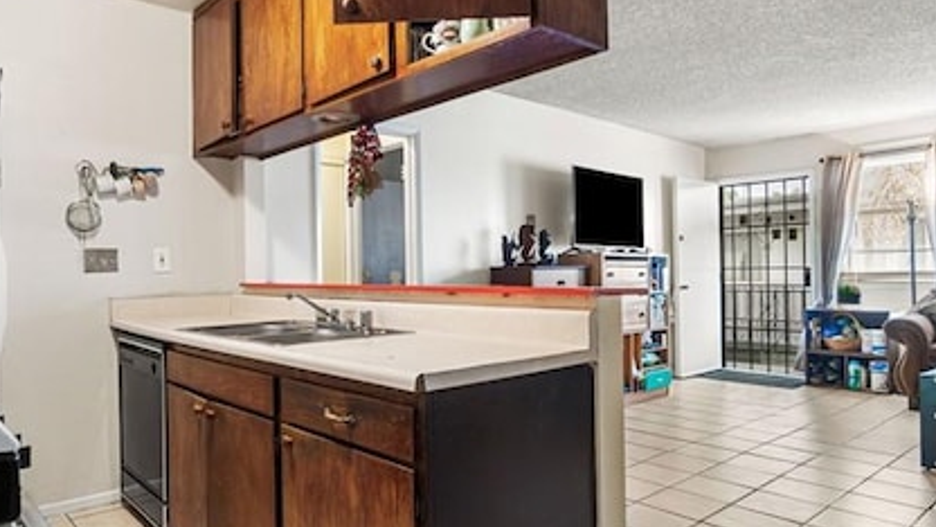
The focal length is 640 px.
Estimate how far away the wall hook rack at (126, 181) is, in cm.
297.3
